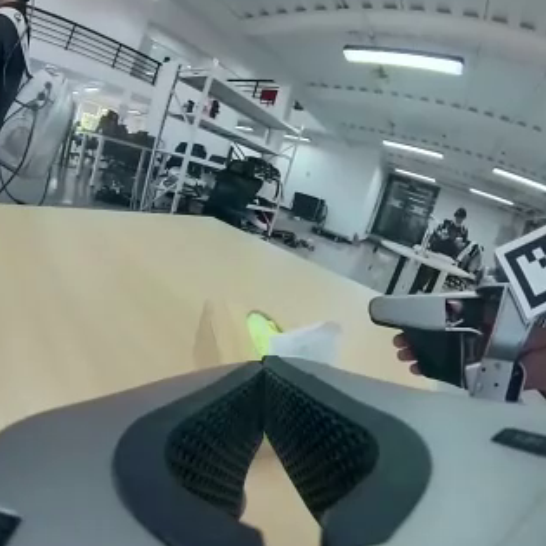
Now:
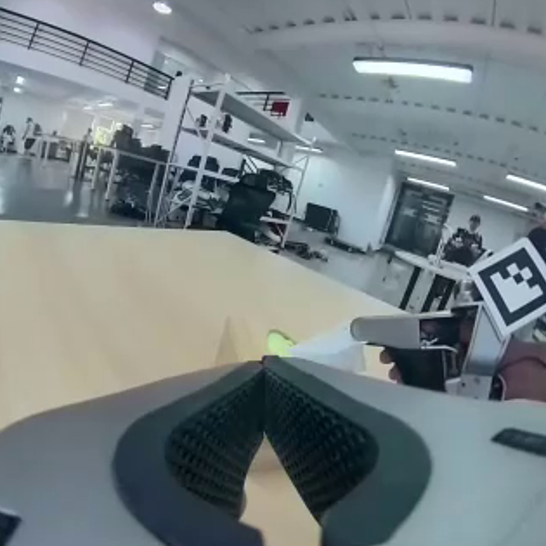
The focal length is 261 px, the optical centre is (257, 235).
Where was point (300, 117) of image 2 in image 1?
[289, 105]
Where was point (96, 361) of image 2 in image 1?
[77, 348]
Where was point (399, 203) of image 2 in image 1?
[386, 194]
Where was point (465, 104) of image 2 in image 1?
[454, 97]
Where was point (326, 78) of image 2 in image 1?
[316, 67]
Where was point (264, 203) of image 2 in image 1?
[251, 191]
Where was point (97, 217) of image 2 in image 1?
[82, 204]
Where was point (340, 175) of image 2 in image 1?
[328, 165]
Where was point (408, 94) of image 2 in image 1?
[398, 85]
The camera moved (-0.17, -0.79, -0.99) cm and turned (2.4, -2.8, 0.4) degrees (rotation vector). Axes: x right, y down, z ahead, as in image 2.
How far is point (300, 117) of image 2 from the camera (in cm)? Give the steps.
Same point in image 1: (289, 105)
Lens distortion: too large to triangulate
Estimated depth ≈ 410.1 cm
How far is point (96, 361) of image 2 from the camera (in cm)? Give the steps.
Same point in image 1: (77, 348)
Lens distortion: too large to triangulate
Estimated depth ≈ 28.8 cm
